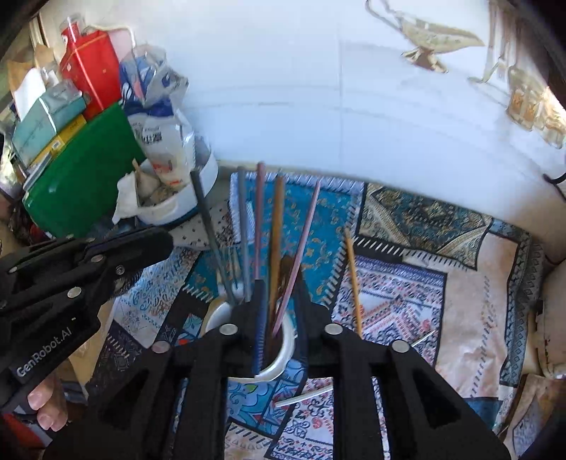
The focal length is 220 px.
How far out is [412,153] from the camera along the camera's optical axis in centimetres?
24.1

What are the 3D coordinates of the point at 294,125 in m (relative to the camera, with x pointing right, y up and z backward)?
(0.026, 0.159, -0.291)

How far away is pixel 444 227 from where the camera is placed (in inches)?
11.23

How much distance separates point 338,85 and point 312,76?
0.035 m

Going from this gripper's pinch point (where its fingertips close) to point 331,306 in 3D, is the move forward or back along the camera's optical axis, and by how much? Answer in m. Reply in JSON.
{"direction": "forward", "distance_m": 0.148}

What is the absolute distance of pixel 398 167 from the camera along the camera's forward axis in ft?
0.889

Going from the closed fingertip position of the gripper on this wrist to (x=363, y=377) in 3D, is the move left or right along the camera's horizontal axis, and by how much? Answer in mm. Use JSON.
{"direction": "right", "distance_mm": 25}

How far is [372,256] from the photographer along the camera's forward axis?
0.307 metres

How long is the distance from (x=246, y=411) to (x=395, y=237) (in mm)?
338

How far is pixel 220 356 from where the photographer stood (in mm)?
62

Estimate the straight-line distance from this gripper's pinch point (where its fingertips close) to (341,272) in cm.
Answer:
19.7

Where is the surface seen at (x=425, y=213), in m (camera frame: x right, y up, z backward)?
(0.238, 0.032, -0.289)

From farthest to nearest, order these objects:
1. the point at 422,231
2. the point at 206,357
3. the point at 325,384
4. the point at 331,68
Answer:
1. the point at 422,231
2. the point at 325,384
3. the point at 331,68
4. the point at 206,357

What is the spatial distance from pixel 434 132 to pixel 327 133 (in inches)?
5.93

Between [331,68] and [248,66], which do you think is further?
[248,66]

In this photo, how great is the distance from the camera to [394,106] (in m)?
0.202

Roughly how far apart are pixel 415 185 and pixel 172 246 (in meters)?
0.325

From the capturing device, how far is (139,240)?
0.328ft

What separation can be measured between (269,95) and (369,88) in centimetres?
13.8

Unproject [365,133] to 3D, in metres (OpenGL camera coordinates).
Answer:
(0.119, 0.135, -0.254)

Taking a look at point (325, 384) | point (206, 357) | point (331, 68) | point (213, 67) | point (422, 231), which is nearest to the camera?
point (206, 357)

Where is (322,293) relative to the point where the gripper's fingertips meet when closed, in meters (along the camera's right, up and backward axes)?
(0.062, -0.047, -0.160)

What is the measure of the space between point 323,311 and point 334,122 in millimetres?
258

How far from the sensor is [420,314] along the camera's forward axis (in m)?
0.243

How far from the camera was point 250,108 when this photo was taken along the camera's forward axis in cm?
29.3

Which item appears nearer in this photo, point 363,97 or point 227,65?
point 363,97
